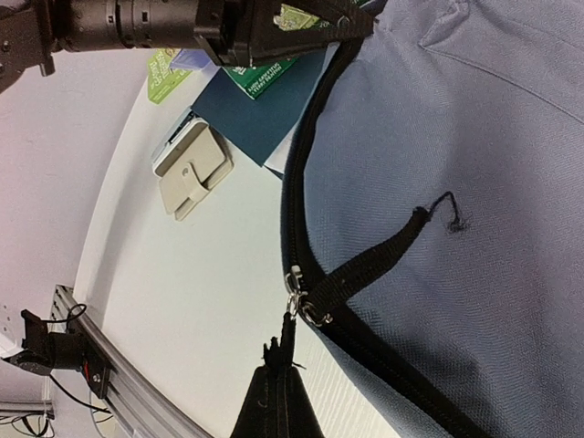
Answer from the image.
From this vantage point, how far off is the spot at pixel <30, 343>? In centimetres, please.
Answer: 32.7 cm
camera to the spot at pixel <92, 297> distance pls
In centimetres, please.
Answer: 48.2 cm
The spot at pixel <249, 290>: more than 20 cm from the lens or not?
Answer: Yes
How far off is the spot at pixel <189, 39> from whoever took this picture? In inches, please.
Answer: 6.4 in
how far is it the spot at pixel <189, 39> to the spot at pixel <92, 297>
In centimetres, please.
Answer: 49.8 cm
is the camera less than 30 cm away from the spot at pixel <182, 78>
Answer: No
